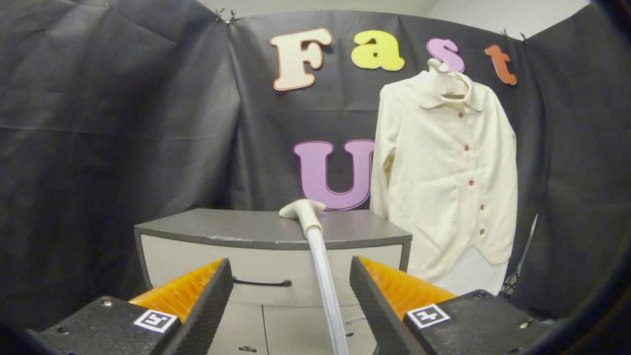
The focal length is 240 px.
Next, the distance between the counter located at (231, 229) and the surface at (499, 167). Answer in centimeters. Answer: Approximately 69.2 centimeters.
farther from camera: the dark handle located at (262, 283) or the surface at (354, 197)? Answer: The surface at (354, 197), by depth.
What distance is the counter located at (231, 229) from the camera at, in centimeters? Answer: Its depth is about 42.9 centimeters.
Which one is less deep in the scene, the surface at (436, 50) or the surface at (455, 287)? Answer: The surface at (455, 287) is the nearer one.
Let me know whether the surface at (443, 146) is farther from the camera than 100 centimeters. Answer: No.
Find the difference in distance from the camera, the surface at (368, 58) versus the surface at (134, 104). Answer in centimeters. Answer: It's 40.9 centimeters deeper.
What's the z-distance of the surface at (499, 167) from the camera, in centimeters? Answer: It's roughly 53.3 centimeters from the lens.
